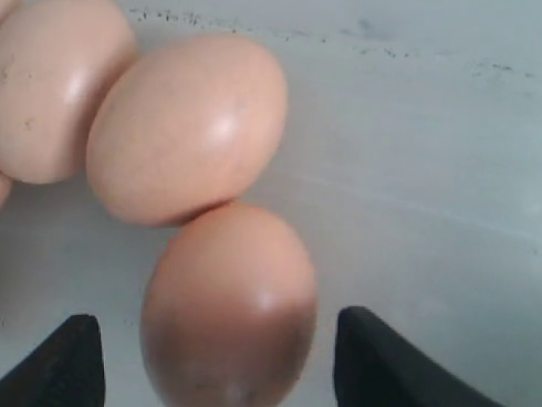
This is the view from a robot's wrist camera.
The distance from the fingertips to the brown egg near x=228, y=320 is 0.012 m.
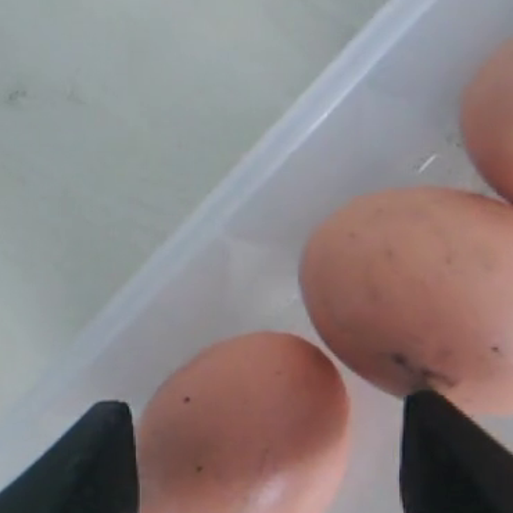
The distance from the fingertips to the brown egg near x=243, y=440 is 0.011 m.
